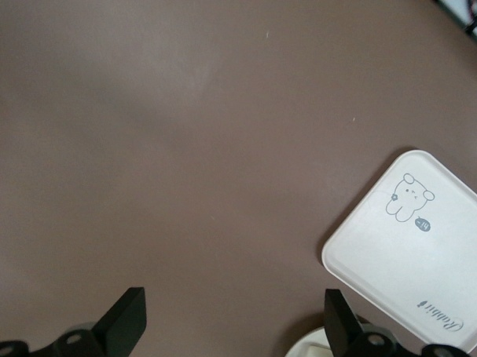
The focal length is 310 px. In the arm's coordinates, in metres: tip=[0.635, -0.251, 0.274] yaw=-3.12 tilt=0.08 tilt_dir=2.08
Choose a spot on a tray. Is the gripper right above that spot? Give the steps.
Tray: at (424, 251)
Going straight down, the gripper lands at: (239, 203)
Offset right in the image ≈ 0.282 m
Offset up in the image ≈ -0.083 m
Image right, in the arm's axes = (cos(yaw), sin(yaw)) = (cos(-3.12), sin(-3.12)) = (-1.000, -0.022)
Image up, in the arm's axes = (-sin(yaw), cos(yaw)) = (0.022, -1.000)
Move = offset right · image right + offset up · image up = 0.282 · (-1.000, -0.022) + (-0.083) · (0.022, -1.000) = (-0.284, 0.077) m
Goal = tip + move = (0.635, -0.251) + (-0.284, 0.077) = (0.351, -0.174) m
Distance to move = √((-0.284)² + 0.077²) = 0.294 m
Lined up (within 0.02 m)? 0.294 ≥ 0.02, so no
